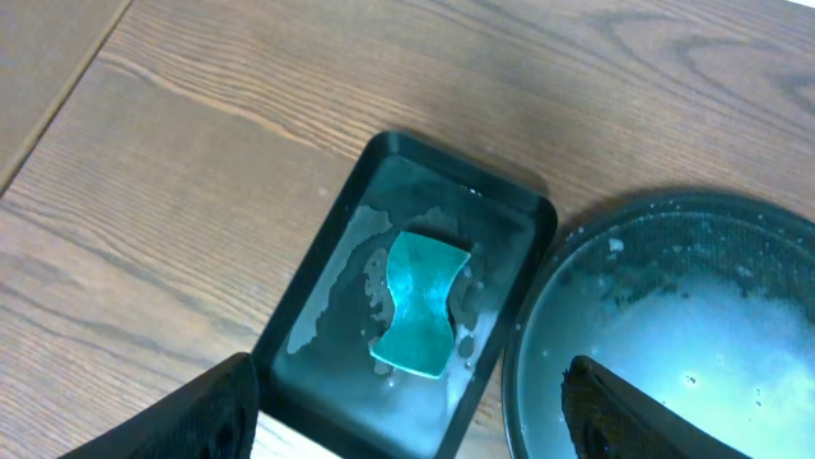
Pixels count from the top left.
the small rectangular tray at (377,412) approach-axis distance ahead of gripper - 18.8 cm
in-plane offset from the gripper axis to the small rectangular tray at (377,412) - 2.9 cm to the left, 23.6 cm down
